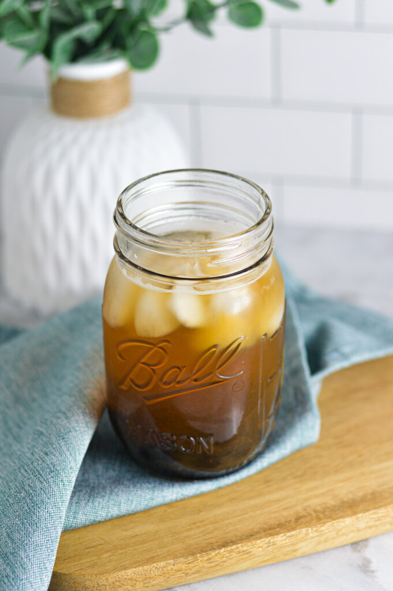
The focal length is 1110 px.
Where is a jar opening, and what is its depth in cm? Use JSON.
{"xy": [193, 224], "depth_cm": 53.0}
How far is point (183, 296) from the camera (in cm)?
47.6
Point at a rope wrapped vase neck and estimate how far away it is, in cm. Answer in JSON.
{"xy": [91, 90], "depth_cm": 64.5}
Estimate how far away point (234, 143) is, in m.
0.801
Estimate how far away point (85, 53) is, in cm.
64.3
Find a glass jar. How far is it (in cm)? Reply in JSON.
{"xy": [193, 323], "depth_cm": 47.6}
